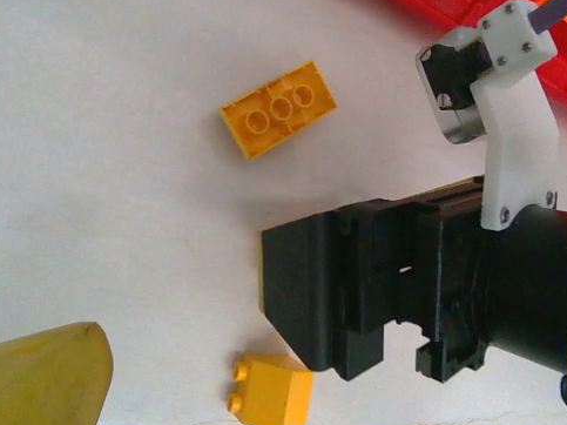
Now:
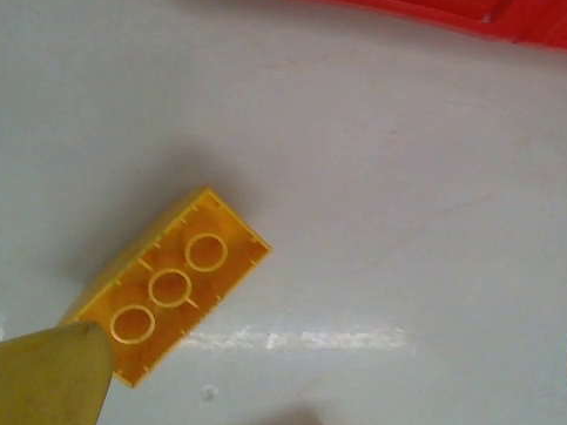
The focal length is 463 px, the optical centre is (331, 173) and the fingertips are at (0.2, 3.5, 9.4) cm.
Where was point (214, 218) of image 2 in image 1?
[311, 78]
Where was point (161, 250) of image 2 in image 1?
[280, 85]
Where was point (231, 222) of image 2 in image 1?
[319, 83]
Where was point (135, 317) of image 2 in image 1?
[260, 118]
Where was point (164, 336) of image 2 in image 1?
[272, 135]
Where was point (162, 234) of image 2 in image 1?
[286, 73]
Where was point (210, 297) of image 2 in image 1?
[301, 122]
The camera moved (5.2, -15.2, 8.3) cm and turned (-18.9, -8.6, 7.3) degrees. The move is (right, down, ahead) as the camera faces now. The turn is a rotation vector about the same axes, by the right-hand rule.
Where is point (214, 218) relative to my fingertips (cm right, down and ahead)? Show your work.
In image 1: (311, 78)
Lens distortion: small
Without the rotation = (311, 78) rotated by (18.9, 8.6, -7.3) degrees = (359, -101)
Parallax in y = -101 - 218 = -319 px
Pixels from centre = -101 - 173 = -274 px
Depth = (focal length * move down - pixels from centre * move ahead) / parallax = (463 * (-15.2) - (-274) * 8.3) / (-319) = (-7037.6 - (-2274.2)) / (-319) = -4763.4 / (-319) = 14.9 cm
Right of the camera = (x - centre x) * depth / focal length = (214 - 331) * 14.9 / 463 = -3.8 cm
Down from the camera = (y - centre y) * depth / focal length = (218 - 173) * 14.9 / 463 = 1.4 cm
From the fingertips = (right, down, depth) - fingertips = (-3.8, 1.4, 14.9) - (0.2, 3.5, 9.4) = (-4.0, -2.1, 5.5) cm
If I closed now, would that point be between the fingertips? no
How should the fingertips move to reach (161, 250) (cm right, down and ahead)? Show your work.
In image 1: (280, 85)
Lens distortion: small
Without the rotation = (280, 85) rotated by (18.9, 8.6, -7.3) degrees = (325, -85)
Parallax in y = -85 - 250 = -335 px
Pixels from centre = -85 - 173 = -258 px
Depth = (focal length * move down - pixels from centre * move ahead) / parallax = (463 * (-15.2) - (-258) * 8.3) / (-335) = (-7037.6 - (-2141.4)) / (-335) = -4896.2 / (-335) = 14.6 cm
Right of the camera = (x - centre x) * depth / focal length = (161 - 331) * 14.6 / 463 = -5.4 cm
Down from the camera = (y - centre y) * depth / focal length = (250 - 173) * 14.6 / 463 = 2.4 cm
From the fingertips = (right, down, depth) - fingertips = (-5.4, 2.4, 14.6) - (0.2, 3.5, 9.4) = (-5.6, -1.1, 5.2) cm
If I closed now, would that point be between the fingertips? no
